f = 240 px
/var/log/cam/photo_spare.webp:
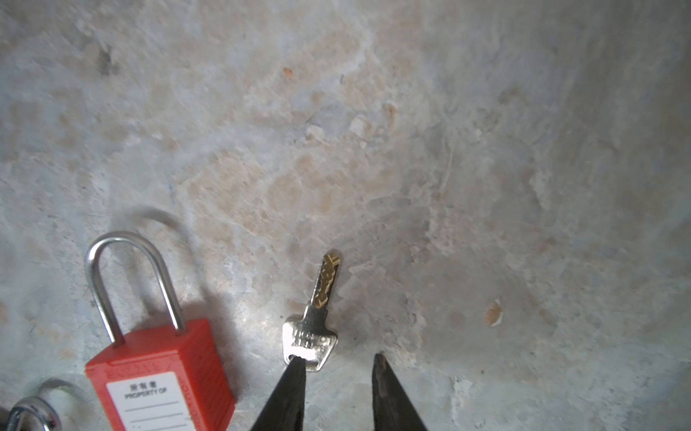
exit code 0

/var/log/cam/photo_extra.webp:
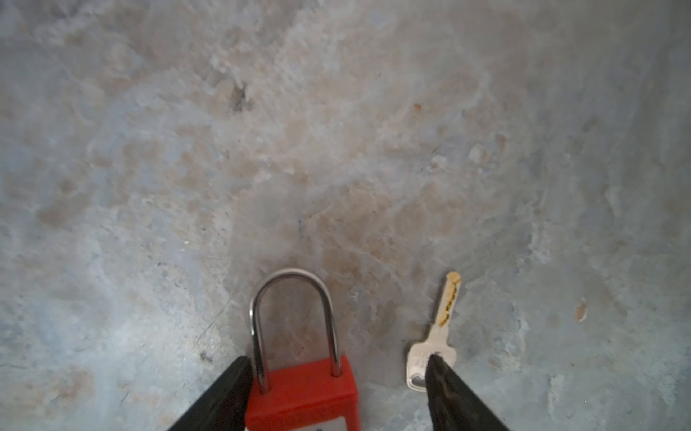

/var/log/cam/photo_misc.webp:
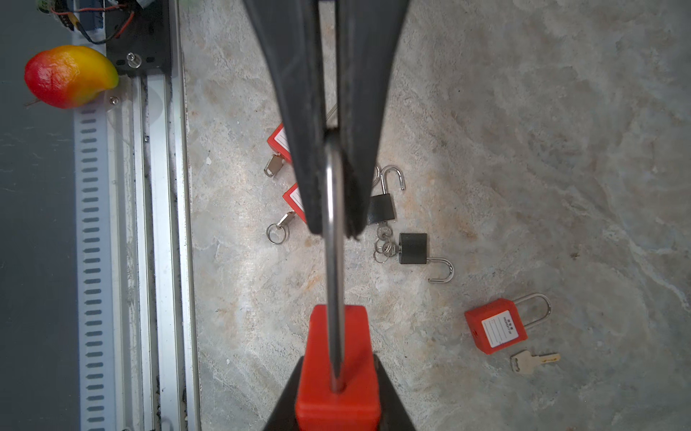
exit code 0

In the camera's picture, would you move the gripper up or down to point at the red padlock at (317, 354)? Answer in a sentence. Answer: Go up.
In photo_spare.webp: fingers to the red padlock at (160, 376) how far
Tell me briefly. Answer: 63 millimetres in a straight line.
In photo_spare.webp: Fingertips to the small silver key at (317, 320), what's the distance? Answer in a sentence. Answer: It measures 19 millimetres.
